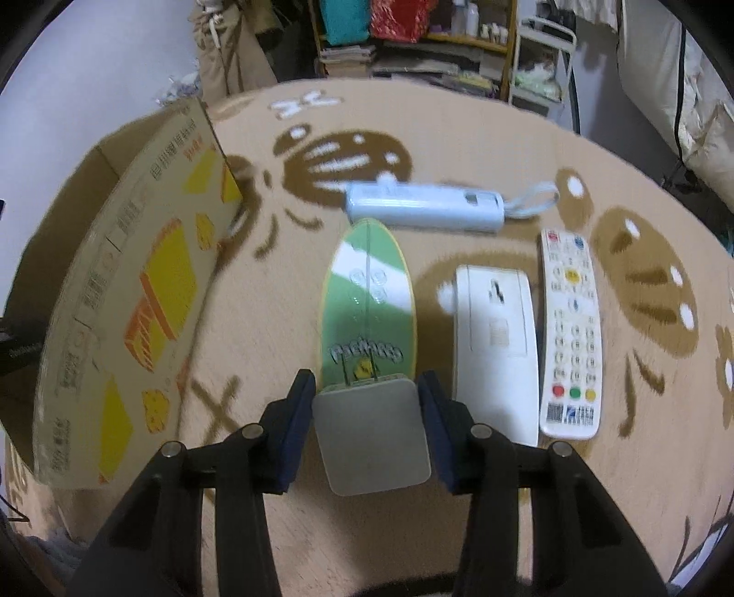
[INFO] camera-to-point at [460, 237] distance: 0.187 m
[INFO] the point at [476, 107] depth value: 0.280 m
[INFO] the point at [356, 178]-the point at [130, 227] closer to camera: The point at [130, 227]
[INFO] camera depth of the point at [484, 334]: 0.144 m
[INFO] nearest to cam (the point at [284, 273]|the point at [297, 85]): The point at [284, 273]
